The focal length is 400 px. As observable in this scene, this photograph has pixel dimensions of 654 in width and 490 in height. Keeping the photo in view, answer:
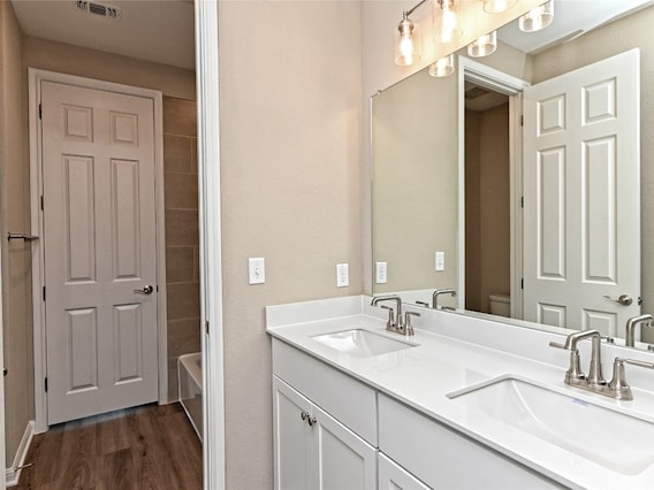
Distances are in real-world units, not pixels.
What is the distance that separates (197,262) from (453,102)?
2252 mm

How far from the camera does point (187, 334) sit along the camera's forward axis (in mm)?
3080

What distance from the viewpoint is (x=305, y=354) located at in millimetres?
1461

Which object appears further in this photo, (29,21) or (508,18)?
(29,21)

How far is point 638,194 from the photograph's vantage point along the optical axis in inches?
41.7

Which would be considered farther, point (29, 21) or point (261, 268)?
point (29, 21)

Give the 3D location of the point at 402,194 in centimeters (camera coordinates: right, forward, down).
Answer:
(36, 187, -24)

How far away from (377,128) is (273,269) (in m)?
0.85

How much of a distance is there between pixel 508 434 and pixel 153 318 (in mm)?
2738

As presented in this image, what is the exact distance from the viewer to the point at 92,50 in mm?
2780

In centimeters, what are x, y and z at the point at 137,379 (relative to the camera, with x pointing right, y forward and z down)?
(-139, 294, 99)

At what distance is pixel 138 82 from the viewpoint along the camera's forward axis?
9.62 ft

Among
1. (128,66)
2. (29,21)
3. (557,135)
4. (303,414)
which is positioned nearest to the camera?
(557,135)

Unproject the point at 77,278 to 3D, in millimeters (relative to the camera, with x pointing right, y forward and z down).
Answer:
(-1699, 2736, 232)

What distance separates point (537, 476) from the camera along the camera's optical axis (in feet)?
2.36

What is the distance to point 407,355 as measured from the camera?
134 centimetres

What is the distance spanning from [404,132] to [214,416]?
58.8 inches

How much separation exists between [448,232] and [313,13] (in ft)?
3.94

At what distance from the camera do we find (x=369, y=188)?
197 centimetres

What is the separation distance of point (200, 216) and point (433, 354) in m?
1.05

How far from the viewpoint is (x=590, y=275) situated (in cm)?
116

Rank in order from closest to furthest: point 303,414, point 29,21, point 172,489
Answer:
point 303,414 → point 172,489 → point 29,21

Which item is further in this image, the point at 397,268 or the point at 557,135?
the point at 397,268
